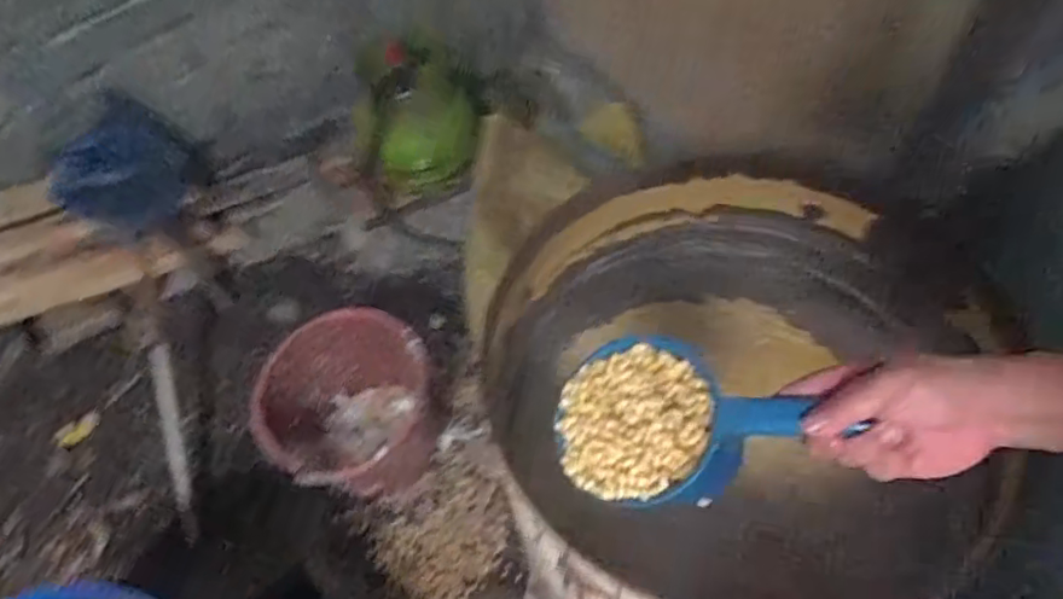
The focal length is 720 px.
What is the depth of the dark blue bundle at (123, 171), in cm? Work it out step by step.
Edge pixels: (68, 143), (177, 214)
Actual span ≈ 27.0 cm
Apparent span = √((177 − 68)² + (214 − 143)²) = 130 px
Distance from the camera = focal length × actual span / apparent span = 720 × 27.0 / 130 = 149.5 cm
